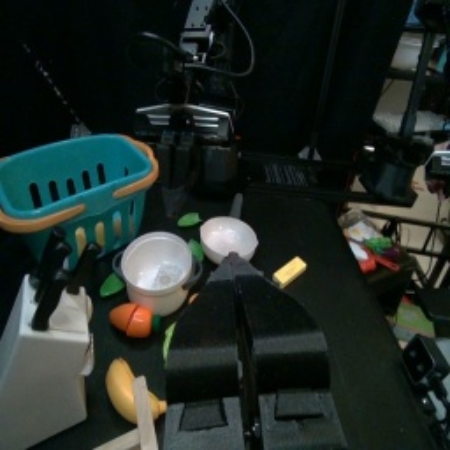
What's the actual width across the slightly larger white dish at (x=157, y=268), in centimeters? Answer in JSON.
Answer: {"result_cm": 11.4}
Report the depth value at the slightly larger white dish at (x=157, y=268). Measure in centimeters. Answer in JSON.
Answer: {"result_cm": 48.1}
